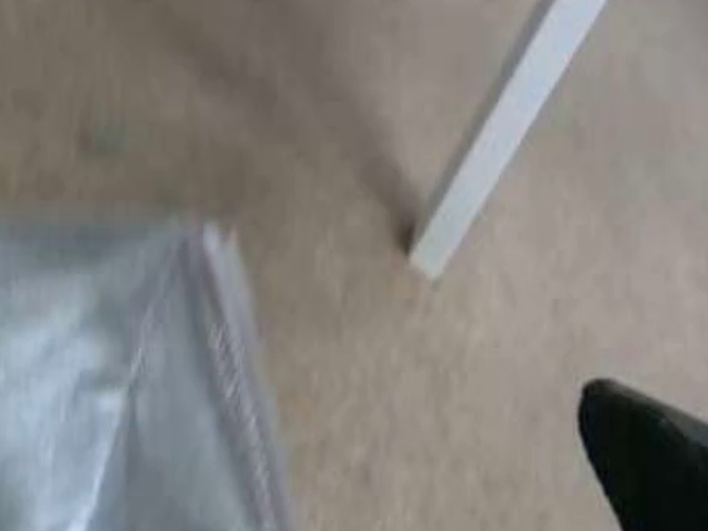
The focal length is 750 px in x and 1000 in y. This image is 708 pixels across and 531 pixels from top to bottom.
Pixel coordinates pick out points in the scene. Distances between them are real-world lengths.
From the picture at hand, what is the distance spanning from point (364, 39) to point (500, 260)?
0.884 ft

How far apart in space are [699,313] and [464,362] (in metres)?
0.376

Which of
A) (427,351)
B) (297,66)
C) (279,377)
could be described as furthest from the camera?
(297,66)

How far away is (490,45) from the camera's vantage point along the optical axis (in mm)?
1053

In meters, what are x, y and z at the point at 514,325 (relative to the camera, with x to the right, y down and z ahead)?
(0.141, 0.044, 0.718)

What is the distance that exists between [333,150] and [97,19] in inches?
9.62

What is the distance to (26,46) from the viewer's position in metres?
0.617

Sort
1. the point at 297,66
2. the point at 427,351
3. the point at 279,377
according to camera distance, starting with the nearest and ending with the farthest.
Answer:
the point at 279,377
the point at 427,351
the point at 297,66

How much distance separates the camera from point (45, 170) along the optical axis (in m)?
0.549

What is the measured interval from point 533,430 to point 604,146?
0.471 metres

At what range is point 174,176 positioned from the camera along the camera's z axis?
618 millimetres

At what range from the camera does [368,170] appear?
29.79 inches

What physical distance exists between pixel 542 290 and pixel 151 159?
39.3 centimetres

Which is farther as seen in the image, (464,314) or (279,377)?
(464,314)

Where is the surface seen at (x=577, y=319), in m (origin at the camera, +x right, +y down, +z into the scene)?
(0.211, 0.042, 0.775)

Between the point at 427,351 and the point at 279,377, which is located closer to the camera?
the point at 279,377

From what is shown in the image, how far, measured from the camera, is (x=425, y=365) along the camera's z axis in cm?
62.7

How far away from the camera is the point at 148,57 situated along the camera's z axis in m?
0.692

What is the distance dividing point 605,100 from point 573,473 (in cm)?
58.0

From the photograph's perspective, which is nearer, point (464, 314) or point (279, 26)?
point (464, 314)

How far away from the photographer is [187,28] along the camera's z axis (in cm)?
74.6

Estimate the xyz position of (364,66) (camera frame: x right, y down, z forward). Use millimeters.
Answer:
(6, -164, 867)

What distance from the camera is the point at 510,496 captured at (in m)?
0.583
